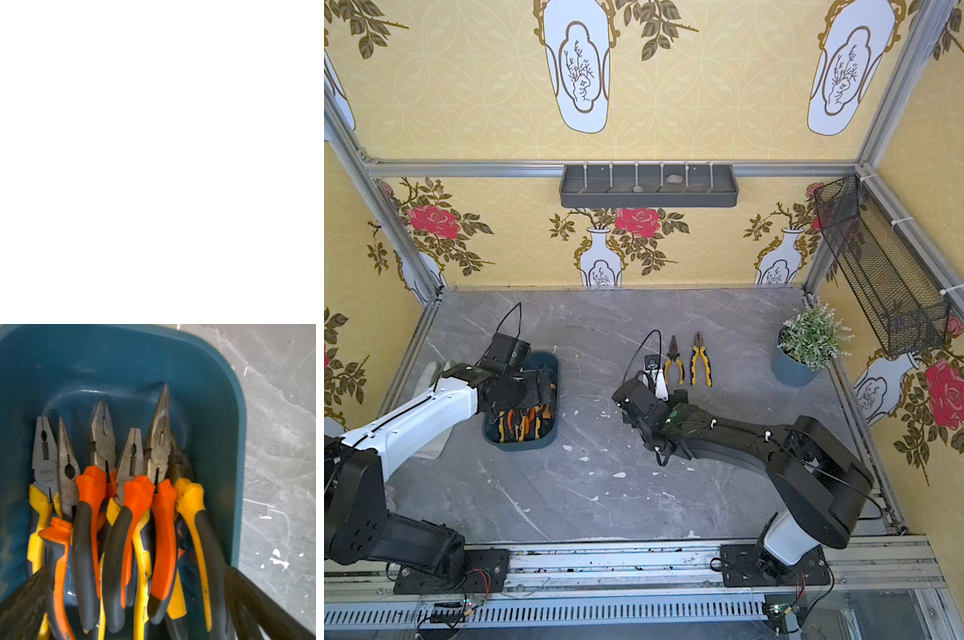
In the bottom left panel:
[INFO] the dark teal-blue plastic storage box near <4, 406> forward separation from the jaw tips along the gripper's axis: 57 mm
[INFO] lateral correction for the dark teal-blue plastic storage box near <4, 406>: Left
